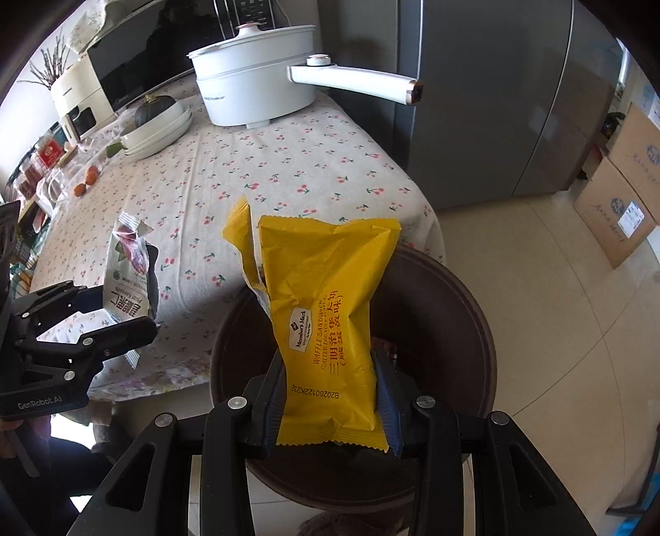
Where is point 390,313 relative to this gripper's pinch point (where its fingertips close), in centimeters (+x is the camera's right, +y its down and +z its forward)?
(7.9, -0.4, 21.5)

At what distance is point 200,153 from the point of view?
13.42 inches

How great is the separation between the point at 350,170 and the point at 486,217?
554 mm

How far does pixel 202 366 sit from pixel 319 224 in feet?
1.033

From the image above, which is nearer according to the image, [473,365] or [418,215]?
[473,365]

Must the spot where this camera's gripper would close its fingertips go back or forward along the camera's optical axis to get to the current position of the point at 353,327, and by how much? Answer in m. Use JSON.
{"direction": "back", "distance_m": 0.020}

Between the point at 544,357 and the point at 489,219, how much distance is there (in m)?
0.414

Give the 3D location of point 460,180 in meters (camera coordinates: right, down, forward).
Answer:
(0.300, -0.257, 0.501)

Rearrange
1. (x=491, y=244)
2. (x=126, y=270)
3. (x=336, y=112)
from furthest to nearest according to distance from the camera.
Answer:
(x=491, y=244) → (x=336, y=112) → (x=126, y=270)

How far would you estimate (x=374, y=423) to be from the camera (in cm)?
9.6

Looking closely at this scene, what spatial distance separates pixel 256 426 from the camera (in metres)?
0.069

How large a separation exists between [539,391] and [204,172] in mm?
785

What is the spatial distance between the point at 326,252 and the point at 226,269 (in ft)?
0.408

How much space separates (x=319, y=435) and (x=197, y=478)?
1.730 feet

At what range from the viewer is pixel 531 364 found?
0.435 m

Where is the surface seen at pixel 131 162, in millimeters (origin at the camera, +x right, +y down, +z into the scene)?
(-451, -288, 383)

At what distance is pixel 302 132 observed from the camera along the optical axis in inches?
13.29

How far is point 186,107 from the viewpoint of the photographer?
1.231ft

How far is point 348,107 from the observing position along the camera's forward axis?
0.555 meters

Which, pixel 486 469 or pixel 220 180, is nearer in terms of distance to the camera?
pixel 486 469

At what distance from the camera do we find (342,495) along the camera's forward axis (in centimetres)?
16.3

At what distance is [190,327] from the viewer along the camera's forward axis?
246 mm

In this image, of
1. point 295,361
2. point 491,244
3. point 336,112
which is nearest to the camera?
point 295,361

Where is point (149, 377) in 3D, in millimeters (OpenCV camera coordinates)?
(-283, 137, 304)

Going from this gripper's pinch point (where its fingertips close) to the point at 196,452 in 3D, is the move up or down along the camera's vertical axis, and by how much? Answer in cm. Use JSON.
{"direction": "down", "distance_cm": 1.7}

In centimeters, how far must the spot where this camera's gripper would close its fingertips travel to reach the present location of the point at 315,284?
4.0

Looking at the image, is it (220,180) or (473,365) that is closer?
(473,365)
